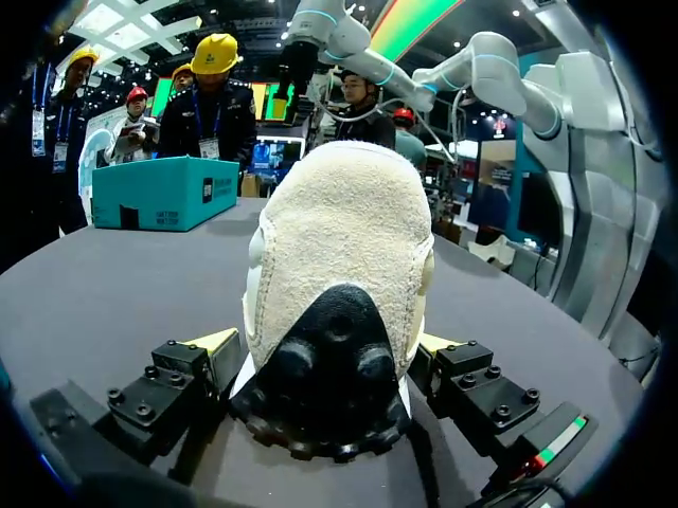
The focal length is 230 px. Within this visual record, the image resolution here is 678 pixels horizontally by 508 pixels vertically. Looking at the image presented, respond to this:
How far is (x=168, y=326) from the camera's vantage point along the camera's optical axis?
131 millimetres

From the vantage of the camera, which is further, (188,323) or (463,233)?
(463,233)

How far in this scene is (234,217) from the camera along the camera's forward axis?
506mm

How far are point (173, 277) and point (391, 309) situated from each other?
0.235 meters

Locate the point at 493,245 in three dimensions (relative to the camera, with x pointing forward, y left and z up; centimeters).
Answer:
(194.4, -171.7, 9.1)

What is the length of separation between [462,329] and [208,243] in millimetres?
355

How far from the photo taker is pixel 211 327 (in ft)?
0.474

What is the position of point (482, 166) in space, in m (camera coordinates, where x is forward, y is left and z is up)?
(3.334, -2.865, 1.656)

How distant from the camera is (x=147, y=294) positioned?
159mm

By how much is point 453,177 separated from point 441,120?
2.554 feet

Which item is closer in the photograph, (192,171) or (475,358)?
(475,358)

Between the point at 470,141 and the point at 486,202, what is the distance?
1.331 meters

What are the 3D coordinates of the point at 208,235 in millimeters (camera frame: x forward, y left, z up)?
(353, 219, 32)

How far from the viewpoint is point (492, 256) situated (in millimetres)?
1753

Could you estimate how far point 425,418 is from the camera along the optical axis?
91 mm

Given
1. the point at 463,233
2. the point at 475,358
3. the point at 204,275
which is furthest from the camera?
the point at 463,233

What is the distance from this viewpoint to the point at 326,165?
61mm

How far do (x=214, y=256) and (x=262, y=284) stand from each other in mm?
249

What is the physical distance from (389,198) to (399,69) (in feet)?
2.521

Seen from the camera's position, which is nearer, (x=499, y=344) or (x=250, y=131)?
(x=499, y=344)

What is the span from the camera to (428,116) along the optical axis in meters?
2.212

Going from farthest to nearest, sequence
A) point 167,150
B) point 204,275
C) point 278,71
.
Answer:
point 167,150 → point 278,71 → point 204,275

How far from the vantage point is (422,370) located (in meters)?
0.083
